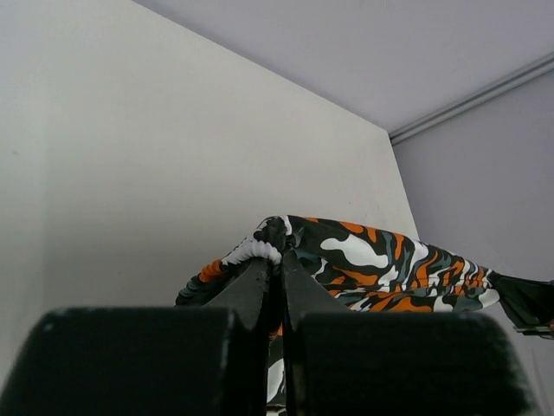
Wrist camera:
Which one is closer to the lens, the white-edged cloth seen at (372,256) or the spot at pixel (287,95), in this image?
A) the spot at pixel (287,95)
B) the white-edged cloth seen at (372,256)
B)
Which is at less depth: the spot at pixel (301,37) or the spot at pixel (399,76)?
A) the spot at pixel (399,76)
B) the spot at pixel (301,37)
B)
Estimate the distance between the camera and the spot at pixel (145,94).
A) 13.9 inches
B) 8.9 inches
A)
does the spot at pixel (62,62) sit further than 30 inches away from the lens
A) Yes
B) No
B)
